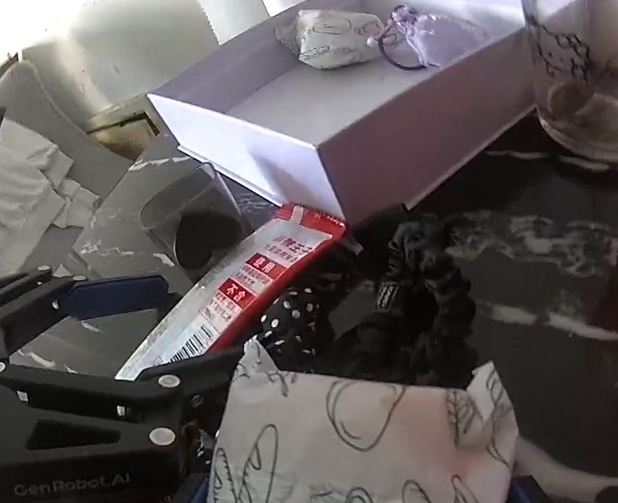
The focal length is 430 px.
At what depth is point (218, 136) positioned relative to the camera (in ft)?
0.793

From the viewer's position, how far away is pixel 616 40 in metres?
0.130

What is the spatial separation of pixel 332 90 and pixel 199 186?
15.1 cm

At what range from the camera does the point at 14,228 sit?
76.5 centimetres

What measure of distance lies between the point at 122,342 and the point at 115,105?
96.1 cm

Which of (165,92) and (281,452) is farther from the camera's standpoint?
(165,92)

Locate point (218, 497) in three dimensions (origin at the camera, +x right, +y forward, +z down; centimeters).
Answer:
(-2.3, 8.8, 5.6)

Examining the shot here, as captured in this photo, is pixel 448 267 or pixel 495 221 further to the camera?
pixel 495 221

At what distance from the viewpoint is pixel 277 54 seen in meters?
0.362

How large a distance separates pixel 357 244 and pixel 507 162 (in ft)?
0.305

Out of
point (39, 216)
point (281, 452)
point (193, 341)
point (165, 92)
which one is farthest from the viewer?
point (39, 216)

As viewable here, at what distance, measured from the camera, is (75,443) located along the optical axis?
98mm

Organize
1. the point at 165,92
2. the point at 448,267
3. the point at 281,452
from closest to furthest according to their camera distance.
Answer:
1. the point at 281,452
2. the point at 448,267
3. the point at 165,92

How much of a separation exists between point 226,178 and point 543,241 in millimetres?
203

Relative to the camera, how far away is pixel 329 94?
309mm

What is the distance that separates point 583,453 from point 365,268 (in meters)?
0.118

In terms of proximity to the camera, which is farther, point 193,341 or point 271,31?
point 271,31

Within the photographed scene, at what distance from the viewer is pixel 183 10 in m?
0.699

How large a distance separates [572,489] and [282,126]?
0.277m

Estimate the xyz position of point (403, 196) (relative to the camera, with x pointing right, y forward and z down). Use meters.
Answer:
(0.043, 0.198, -0.027)

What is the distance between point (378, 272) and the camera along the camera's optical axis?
18.7 cm

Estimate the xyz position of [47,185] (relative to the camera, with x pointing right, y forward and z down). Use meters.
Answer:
(-0.569, 0.820, -0.180)

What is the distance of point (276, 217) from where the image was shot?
0.219 m
